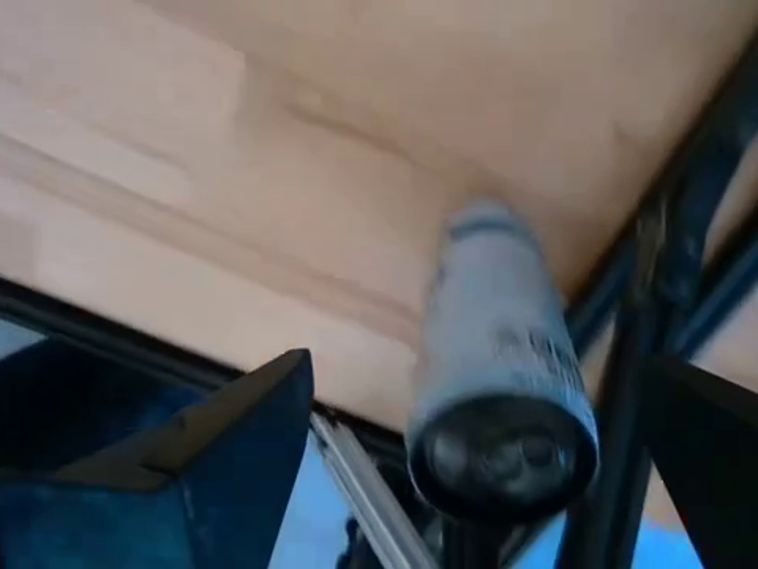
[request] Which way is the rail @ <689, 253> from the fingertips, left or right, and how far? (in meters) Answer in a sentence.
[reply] Taken left-right from the claw, the rail @ <689, 253> is located 0.105 meters to the right.
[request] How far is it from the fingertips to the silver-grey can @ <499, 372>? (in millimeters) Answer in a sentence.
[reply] The silver-grey can @ <499, 372> sits 36 millimeters from the gripper's fingertips.
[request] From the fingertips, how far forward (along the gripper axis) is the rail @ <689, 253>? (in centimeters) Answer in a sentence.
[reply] Looking down the gripper's axis, the fingertips are behind the rail @ <689, 253> by 13.0 centimeters.
